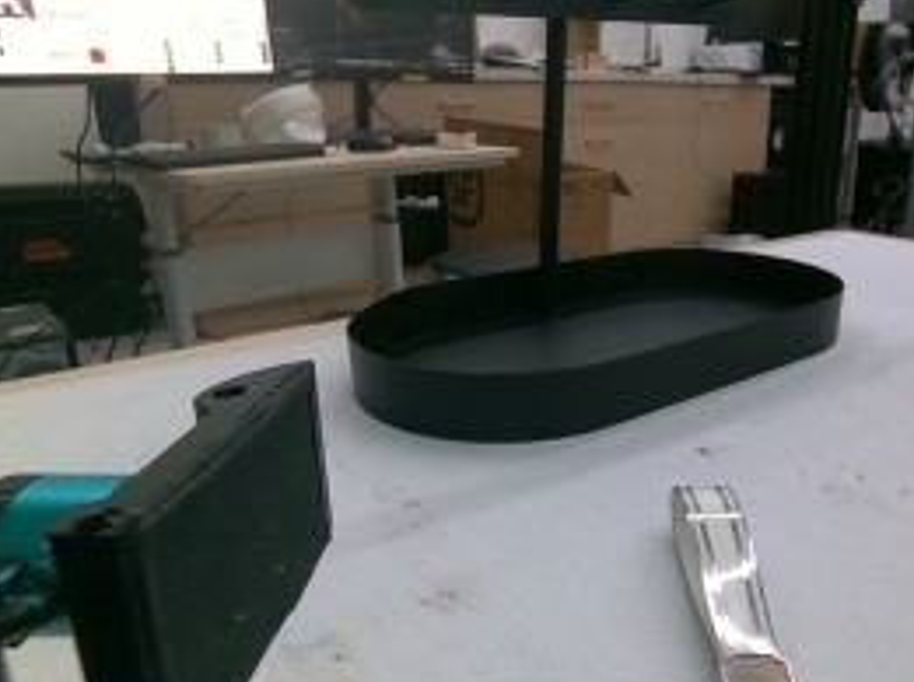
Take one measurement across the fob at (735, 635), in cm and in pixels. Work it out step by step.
Actual size: about 1.6 cm
Endpoints: (708, 643), (772, 626)
Size in the image = sqrt((772 - 708)^2 + (643 - 626)^2) = 66 px
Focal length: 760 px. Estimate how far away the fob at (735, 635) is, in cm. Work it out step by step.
Depth = focal length * actual size / size in the image = 760 * 1.6 / 66 = 18.4 cm
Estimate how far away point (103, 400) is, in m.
0.35
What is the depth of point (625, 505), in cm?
26.1
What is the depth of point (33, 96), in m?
2.65
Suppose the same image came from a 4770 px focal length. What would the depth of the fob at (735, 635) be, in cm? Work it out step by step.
Depth = focal length * actual size / size in the image = 4770 * 1.6 / 66 = 115.6 cm
